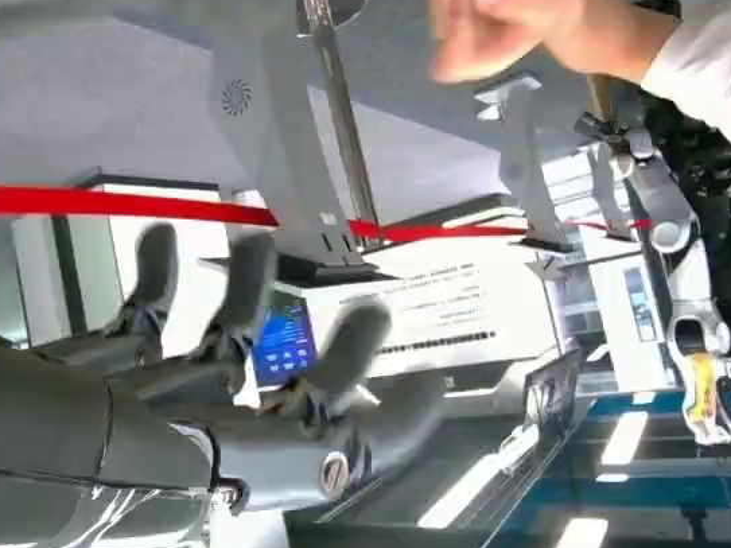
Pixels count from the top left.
I want to know how far point 692,167 is from point 726,274. In centimeters, please. Roughly is fine. Return JSON.
Answer:
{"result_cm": 33}
Measure how much further back point 518,93 is relative to point 618,147. In centimeters, please. Roughly is fine. Return JSON.
Answer:
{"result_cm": 180}
How far from point 238,214 is point 618,147? In centimeters, please. Roughly is fine. Return JSON.
Answer:
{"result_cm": 115}
which is nearer, point 692,167 or point 238,214
Return JSON.
Answer:
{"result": "point 238,214"}
